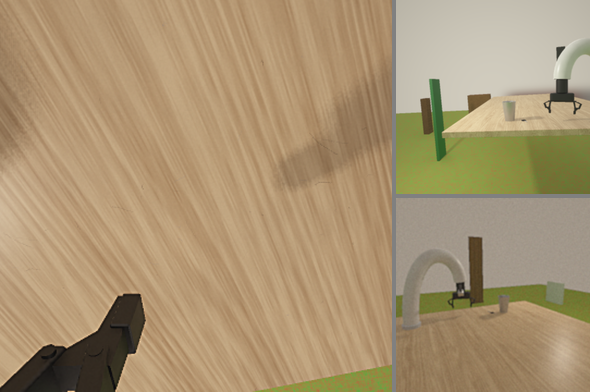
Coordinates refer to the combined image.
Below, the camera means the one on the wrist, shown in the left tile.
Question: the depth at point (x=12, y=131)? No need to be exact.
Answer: 0.17 m.

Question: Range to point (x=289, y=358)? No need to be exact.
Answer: 0.22 m.

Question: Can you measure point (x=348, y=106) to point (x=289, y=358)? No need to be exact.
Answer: 0.16 m.

